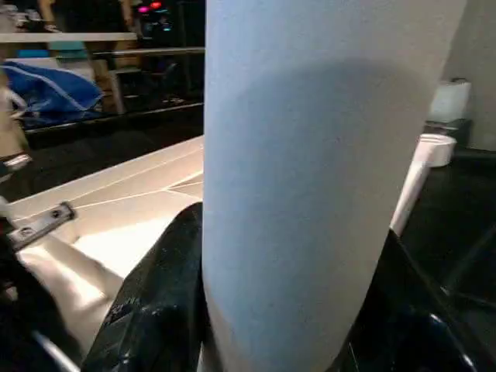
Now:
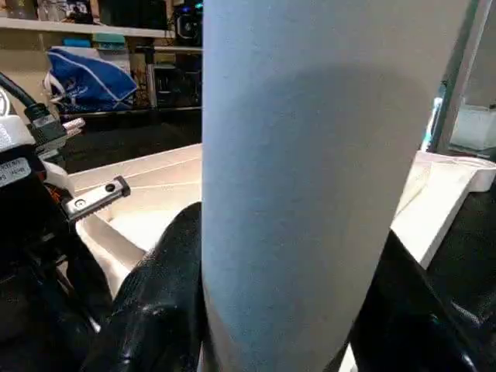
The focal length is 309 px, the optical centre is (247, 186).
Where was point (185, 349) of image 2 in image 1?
on the gripper
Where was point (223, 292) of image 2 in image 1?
moved
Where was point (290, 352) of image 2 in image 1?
moved
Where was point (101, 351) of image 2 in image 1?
on the gripper
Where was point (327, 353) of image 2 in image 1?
on the gripper
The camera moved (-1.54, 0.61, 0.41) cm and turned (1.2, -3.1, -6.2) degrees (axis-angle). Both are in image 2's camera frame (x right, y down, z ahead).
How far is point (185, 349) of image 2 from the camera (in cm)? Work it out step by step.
Same point in image 1: it moves with the camera, so can't triangulate
Depth by eye ≈ 6.5 cm
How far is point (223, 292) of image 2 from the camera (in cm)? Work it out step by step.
Same point in image 1: it moved, so can't triangulate
Depth by eye ≈ 6.8 cm
